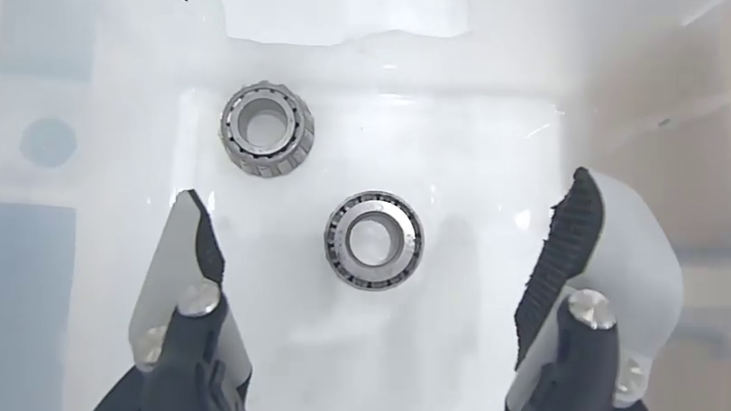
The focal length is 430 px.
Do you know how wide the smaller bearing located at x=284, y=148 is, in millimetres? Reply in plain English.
The width across the smaller bearing located at x=284, y=148 works out to 36 millimetres.
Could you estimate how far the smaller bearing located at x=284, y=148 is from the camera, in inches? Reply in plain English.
The smaller bearing located at x=284, y=148 lies at roughly 6.7 inches from the camera.
